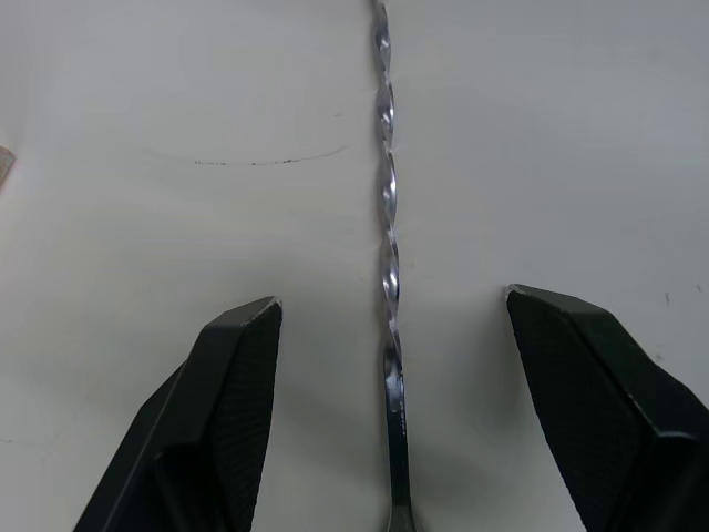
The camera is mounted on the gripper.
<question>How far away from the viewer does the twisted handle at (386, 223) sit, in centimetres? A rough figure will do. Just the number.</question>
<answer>10</answer>
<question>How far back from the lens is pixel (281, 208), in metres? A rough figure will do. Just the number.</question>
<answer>0.11</answer>
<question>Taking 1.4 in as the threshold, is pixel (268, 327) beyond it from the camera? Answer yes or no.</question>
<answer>Yes</answer>
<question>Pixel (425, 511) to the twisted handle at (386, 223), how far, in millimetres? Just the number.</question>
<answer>63</answer>
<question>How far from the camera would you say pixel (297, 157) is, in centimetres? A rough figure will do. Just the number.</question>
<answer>11</answer>
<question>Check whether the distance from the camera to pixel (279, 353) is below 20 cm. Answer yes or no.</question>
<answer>Yes</answer>
